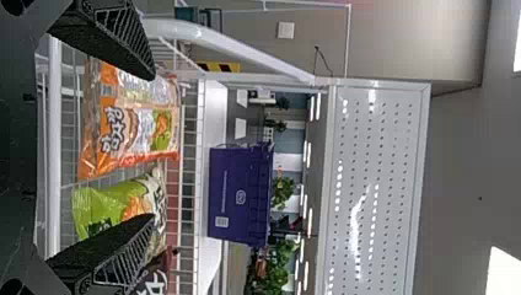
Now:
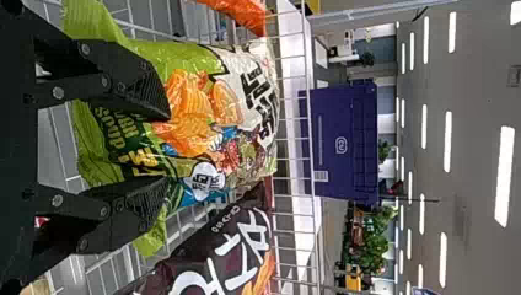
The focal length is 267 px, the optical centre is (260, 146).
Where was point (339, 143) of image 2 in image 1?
[239, 195]
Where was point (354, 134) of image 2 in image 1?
[251, 189]
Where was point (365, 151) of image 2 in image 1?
[259, 203]
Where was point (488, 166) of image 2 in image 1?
hidden
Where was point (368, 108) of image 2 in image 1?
[262, 170]
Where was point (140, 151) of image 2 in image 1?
hidden
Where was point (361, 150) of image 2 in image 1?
[256, 202]
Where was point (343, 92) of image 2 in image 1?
[245, 155]
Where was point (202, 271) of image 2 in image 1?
out of view
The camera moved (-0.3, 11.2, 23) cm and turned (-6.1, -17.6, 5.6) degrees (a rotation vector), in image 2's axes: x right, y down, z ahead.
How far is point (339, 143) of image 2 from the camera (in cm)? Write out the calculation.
In image 1: (239, 195)
Lens distortion: small
Without the rotation = (239, 195) rotated by (6.1, 17.6, -5.6) degrees = (325, 165)
Parallax in y = 165 − 143 = 22 px
Pixels from centre = 165 − 146 = 19 px
Depth = (focal length × move down − pixels from centre × move ahead) ÷ parallax = (267 × 11.2 − 19 × 23) ÷ 22 = (2990.4 − 437) ÷ 22 = 2553.4 ÷ 22 = 116.1 cm
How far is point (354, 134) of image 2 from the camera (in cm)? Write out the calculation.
In image 1: (251, 189)
Lens distortion: small
Without the rotation = (251, 189) rotated by (6.1, 17.6, -5.6) degrees = (337, 158)
Parallax in y = 158 − 134 = 24 px
Pixels from centre = 158 − 146 = 12 px
Depth = (focal length × move down − pixels from centre × move ahead) ÷ parallax = (267 × 11.2 − 12 × 23) ÷ 24 = (2990.4 − 276) ÷ 24 = 2714.4 ÷ 24 = 113.1 cm
